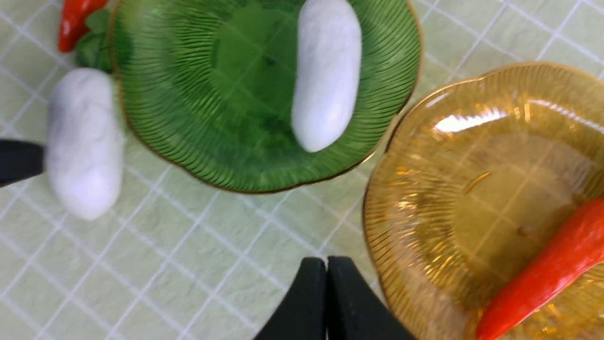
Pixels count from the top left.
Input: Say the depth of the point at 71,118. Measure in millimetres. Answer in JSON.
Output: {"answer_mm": 329}
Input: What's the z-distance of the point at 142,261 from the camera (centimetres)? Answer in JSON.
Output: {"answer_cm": 36.1}
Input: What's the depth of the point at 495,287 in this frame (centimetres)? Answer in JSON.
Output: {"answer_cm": 33.2}
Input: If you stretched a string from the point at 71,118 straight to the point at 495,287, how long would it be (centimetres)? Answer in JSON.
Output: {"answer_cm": 35.1}
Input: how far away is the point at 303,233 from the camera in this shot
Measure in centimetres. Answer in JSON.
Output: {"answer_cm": 35.0}
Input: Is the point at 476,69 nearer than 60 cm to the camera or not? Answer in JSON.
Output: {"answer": true}
